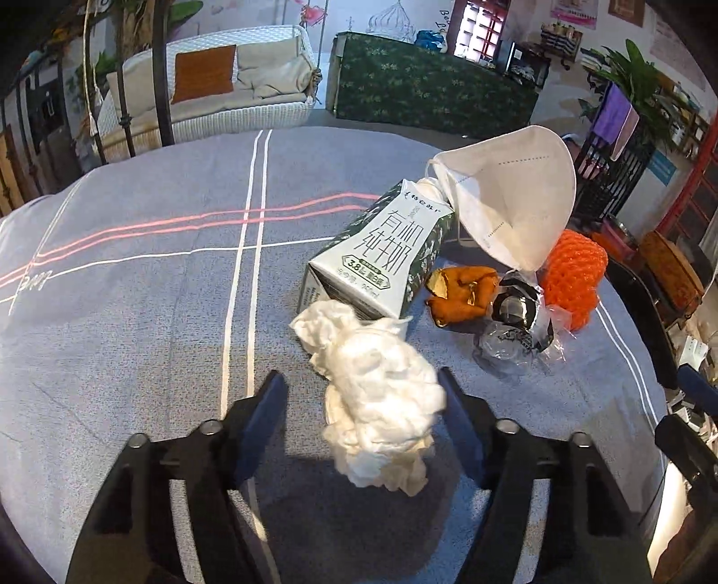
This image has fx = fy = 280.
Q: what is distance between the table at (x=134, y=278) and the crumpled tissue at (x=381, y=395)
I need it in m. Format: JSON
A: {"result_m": 0.175}
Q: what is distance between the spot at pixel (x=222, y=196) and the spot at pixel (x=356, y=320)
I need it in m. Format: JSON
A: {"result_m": 0.182}
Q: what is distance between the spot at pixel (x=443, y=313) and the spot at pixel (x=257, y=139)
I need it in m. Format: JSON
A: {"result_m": 0.295}
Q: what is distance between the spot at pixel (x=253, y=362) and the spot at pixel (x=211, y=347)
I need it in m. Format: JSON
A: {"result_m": 0.026}
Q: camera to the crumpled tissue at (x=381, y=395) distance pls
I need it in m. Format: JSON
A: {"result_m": 0.091}
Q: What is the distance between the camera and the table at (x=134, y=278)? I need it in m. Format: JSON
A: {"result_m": 0.140}
